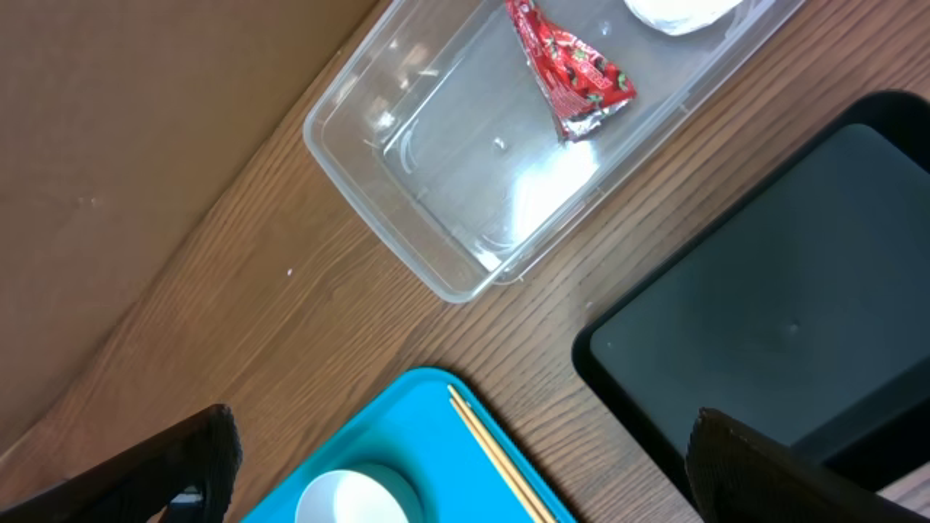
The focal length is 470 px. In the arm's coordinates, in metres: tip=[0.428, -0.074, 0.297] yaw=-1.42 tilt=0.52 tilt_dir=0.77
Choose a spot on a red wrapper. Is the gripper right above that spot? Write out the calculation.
Red wrapper: pixel (586, 86)
Going straight down, the gripper lands at: (581, 296)
Offset right in the picture ≈ 0.006 m
Offset up in the picture ≈ 0.164 m
Picture right, in the arm's axes = (cos(yaw), sin(yaw)) = (cos(-1.42), sin(-1.42)) = (0.150, -0.989)
Picture up, in the arm's axes = (-sin(yaw), cos(yaw)) = (0.989, 0.150)
Move = offset right × picture right + offset up × picture up = 0.006 × (0.150, -0.989) + 0.164 × (0.989, 0.150) = (0.163, 0.019) m
Target = tip + move = (0.428, -0.074) + (0.163, 0.019) = (0.591, -0.055) m
Distance to move = √(0.163² + 0.019²) = 0.164 m
Lined up (within 0.02 m)? 0.164 ≥ 0.02, so no
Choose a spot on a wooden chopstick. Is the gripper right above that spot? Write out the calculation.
Wooden chopstick: pixel (515, 480)
Going straight down, the gripper lands at: (581, 296)
Offset right in the picture ≈ -0.052 m
Offset up in the picture ≈ -0.157 m
Picture right, in the arm's axes = (cos(yaw), sin(yaw)) = (cos(-1.42), sin(-1.42)) = (0.150, -0.989)
Picture up, in the arm's axes = (-sin(yaw), cos(yaw)) = (0.989, 0.150)
Move = offset right × picture right + offset up × picture up = -0.052 × (0.150, -0.989) + (-0.157) × (0.989, 0.150) = (-0.163, 0.028) m
Target = tip + move = (0.428, -0.074) + (-0.163, 0.028) = (0.265, -0.046) m
Distance to move = √((-0.163)² + 0.028²) = 0.165 m
Lined up (within 0.02 m)? 0.165 ≥ 0.02, so no
